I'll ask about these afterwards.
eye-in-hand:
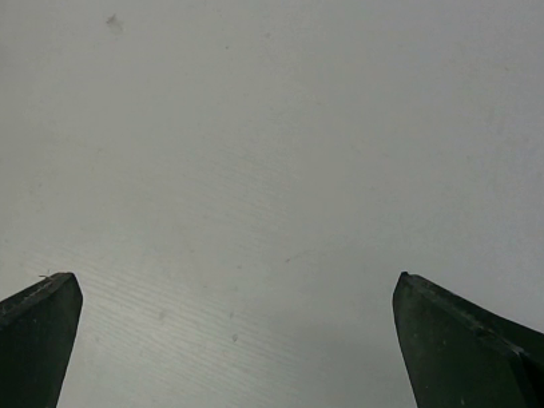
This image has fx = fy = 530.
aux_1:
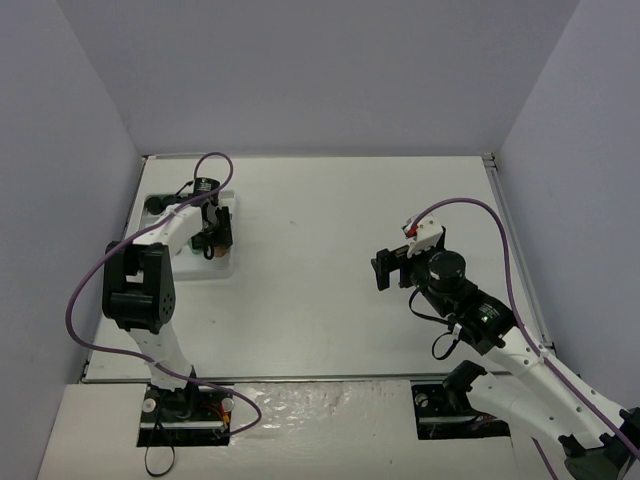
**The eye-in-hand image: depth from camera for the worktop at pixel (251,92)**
44.5 cm from the camera.

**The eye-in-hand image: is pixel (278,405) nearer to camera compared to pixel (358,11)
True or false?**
true

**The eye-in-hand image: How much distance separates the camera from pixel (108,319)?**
35.8 cm.

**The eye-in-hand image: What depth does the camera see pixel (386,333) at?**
Roughly 36.8 cm.

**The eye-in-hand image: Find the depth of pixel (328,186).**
I'd say 41.3 cm.

